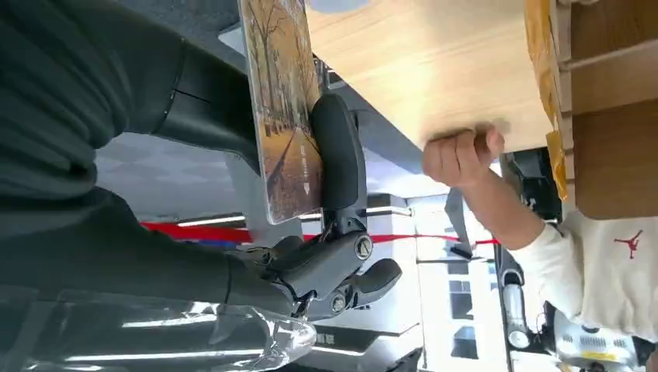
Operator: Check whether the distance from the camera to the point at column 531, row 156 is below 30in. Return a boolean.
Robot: false
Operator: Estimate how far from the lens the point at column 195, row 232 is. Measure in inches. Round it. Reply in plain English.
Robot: 40in.
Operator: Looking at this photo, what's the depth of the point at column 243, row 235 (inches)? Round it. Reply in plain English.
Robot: I'd say 47in.
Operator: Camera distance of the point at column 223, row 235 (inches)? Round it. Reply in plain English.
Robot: Maybe 44in.
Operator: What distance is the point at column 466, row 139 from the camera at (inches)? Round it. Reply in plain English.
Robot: Somewhere near 18in.
